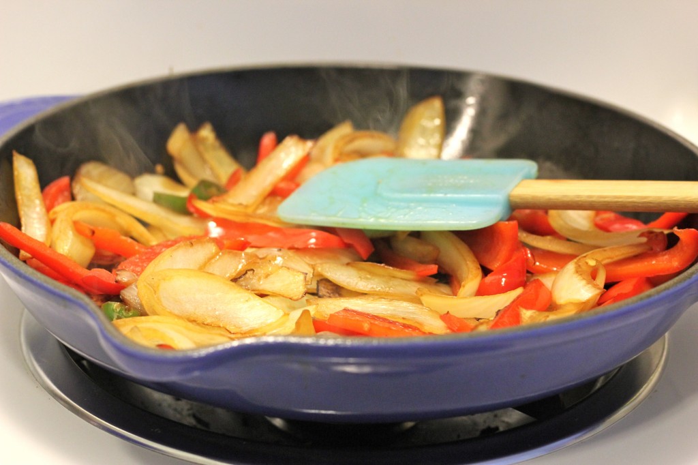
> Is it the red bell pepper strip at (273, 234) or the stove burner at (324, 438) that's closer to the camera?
the stove burner
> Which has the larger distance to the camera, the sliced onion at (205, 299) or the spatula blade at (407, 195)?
the spatula blade
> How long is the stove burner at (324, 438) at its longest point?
8.8 inches
